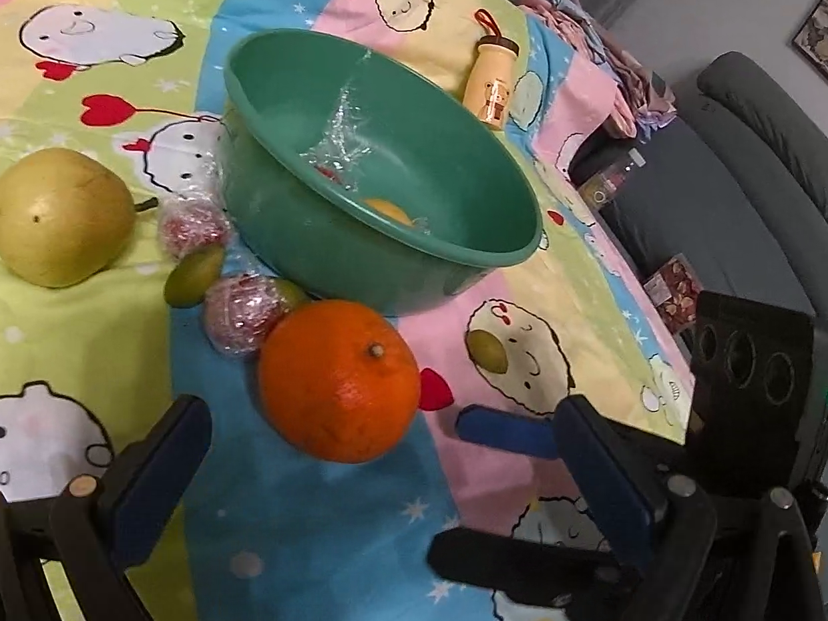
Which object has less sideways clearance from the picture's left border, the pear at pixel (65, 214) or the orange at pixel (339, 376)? the pear
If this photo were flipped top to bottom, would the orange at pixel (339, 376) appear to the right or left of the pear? right
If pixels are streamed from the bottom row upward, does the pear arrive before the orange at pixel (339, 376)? no
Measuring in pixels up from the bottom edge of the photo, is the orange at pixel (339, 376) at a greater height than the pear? no
